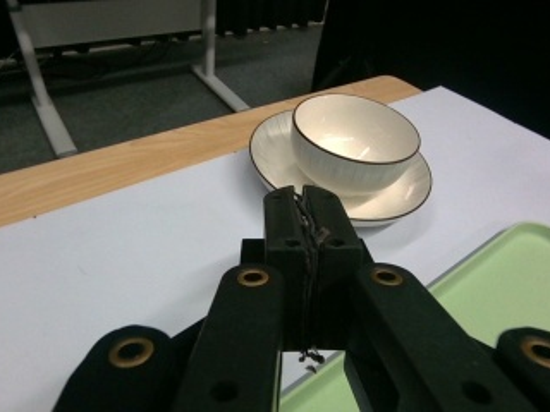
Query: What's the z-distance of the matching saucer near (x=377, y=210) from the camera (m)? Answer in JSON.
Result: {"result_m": 0.342}
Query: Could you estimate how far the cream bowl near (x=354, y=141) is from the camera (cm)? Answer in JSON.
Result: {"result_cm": 38.0}
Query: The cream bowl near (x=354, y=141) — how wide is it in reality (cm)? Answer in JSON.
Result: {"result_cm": 11.2}
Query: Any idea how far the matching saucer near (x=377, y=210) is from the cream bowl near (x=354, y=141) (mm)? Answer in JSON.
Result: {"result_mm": 80}
